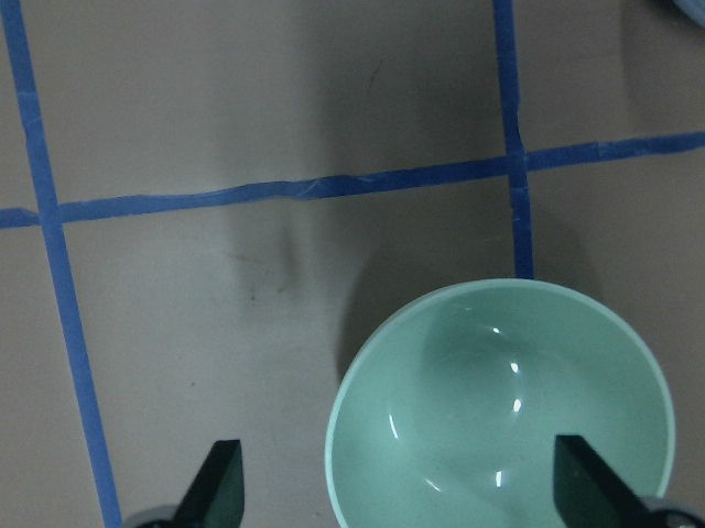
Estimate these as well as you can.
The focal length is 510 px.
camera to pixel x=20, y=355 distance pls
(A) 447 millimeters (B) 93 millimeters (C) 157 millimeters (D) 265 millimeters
(D) 265 millimeters
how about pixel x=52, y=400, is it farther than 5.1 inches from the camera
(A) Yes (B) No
(A) Yes
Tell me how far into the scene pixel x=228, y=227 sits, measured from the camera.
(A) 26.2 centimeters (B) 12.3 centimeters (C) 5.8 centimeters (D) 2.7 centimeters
(A) 26.2 centimeters
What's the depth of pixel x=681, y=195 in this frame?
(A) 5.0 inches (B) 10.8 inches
(B) 10.8 inches
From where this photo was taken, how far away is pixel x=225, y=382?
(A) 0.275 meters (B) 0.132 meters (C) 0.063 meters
(A) 0.275 meters
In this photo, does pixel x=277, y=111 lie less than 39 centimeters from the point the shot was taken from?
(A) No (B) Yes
(B) Yes
